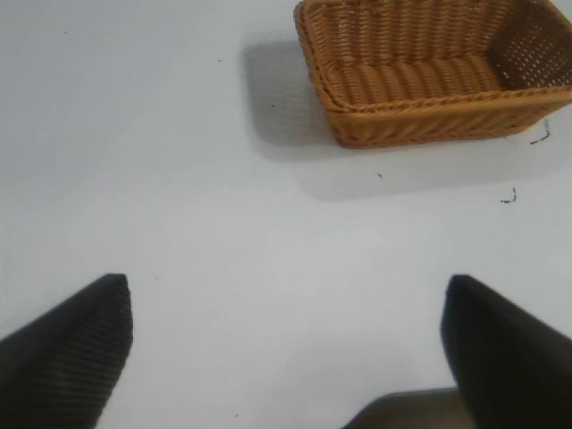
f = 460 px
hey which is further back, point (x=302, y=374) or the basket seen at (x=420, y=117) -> the basket seen at (x=420, y=117)
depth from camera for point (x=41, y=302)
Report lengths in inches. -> around 13.7 in
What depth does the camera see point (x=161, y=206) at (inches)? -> around 15.7 in
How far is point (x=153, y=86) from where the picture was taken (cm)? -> around 48.6 cm
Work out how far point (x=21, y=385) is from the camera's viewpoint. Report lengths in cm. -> around 7.6 cm
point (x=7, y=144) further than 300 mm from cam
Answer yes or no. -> yes
